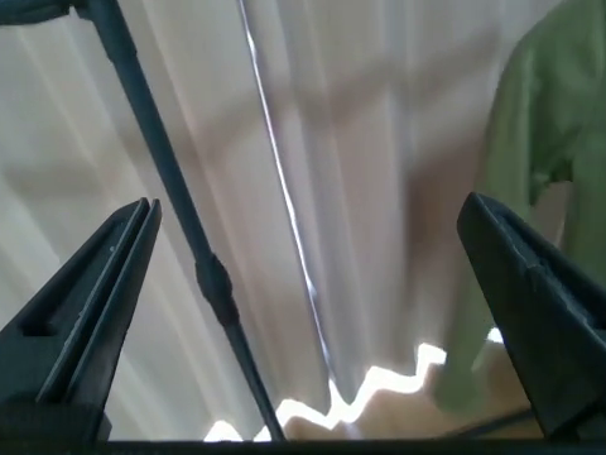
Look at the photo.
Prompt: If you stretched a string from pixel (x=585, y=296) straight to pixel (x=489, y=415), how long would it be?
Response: 112.4 centimeters

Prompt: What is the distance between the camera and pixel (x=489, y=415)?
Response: 106.2 centimeters

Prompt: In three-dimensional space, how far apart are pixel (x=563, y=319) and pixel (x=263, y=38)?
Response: 53.4 centimeters

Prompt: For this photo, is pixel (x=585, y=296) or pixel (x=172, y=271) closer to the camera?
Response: pixel (x=585, y=296)

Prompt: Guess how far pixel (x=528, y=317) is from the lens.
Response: 12.1 centimeters

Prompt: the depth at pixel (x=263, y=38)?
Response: 54.8 centimeters

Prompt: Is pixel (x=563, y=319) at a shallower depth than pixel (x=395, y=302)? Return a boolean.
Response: true

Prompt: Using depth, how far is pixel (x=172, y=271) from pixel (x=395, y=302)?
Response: 51.5 centimeters

